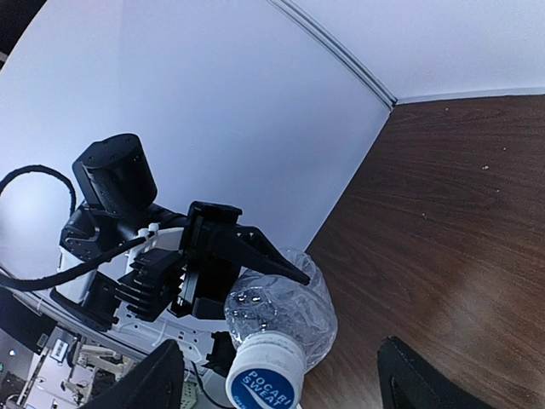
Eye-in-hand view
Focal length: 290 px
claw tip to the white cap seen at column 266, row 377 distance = 0.9 cm
